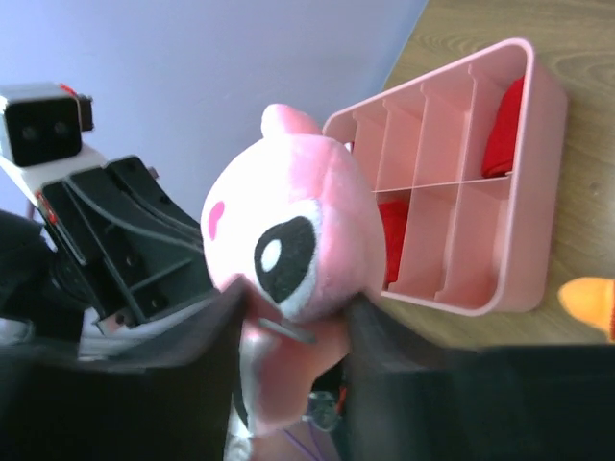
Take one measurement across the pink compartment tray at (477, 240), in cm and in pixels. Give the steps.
Physical size ≈ 24.8 cm
Edges: (430, 73), (517, 311)
Size in pixels = √((517 - 430)² + (311 - 73)²) = 253 px
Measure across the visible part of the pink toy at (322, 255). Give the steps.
Physical size ≈ 6.6 cm
Edges: (214, 283), (384, 240)
Size in pixels = √((384 - 214)² + (283 - 240)²) = 175 px
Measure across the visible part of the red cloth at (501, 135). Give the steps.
Physical size ≈ 8.3 cm
Edges: (495, 176), (510, 87)
Size in pixels = √((510 - 495)² + (176 - 87)²) = 90 px
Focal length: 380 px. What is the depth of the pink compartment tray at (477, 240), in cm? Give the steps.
Depth = focal length × physical size / size in pixels = 380 × 24.8 / 253 = 37.2 cm
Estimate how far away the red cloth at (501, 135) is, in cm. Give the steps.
Depth = focal length × physical size / size in pixels = 380 × 8.3 / 90 = 35.0 cm
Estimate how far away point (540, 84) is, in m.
0.307
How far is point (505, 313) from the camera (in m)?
0.359
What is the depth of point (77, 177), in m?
0.216
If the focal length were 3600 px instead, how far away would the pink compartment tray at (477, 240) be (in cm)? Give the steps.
Depth = focal length × physical size / size in pixels = 3600 × 24.8 / 253 = 352.9 cm
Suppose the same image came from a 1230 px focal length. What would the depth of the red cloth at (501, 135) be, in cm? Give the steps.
Depth = focal length × physical size / size in pixels = 1230 × 8.3 / 90 = 113.4 cm
